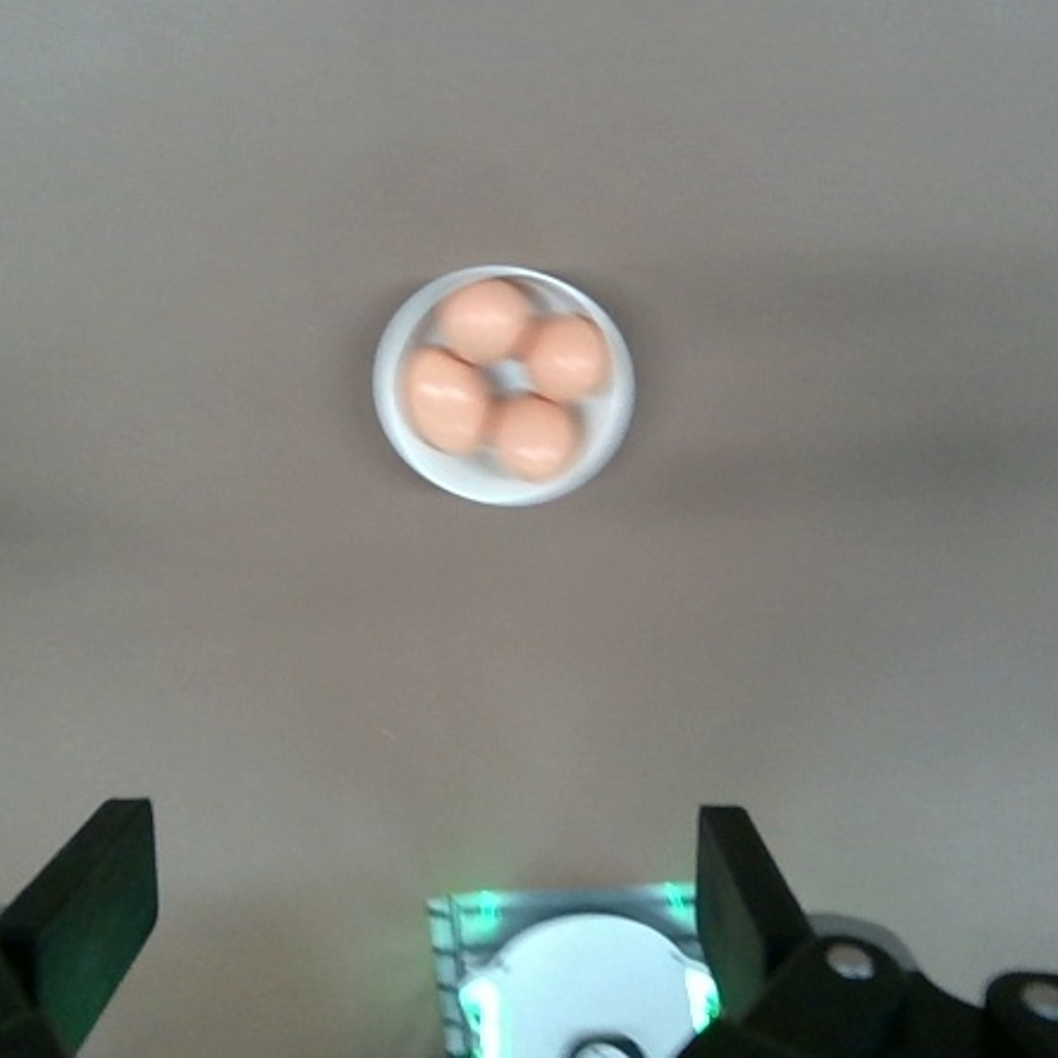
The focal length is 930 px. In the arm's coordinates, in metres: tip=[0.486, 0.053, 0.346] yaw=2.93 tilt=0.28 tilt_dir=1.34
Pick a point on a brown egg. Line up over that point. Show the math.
Brown egg: pixel (445, 388)
Going straight down, the gripper lands at: (468, 363)
Error right in the picture ≈ -0.012 m
Error up in the picture ≈ -0.011 m
Picture right, in the arm's axes = (cos(yaw), sin(yaw)) = (cos(2.93), sin(2.93)) = (-0.978, 0.210)
Picture up, in the arm's axes = (-sin(yaw), cos(yaw)) = (-0.210, -0.978)
Move = error right · picture right + error up · picture up = -0.012 · (-0.978, 0.210) + (-0.011) · (-0.210, -0.978) = (0.014, 0.008) m
New position = tip + move = (0.486, 0.053) + (0.014, 0.008) = (0.500, 0.061) m
Length of the move = √(0.014² + 0.008²) = 0.016 m
Lined up to begin with (within 0.02 m)? 0.016 < 0.02, so yes
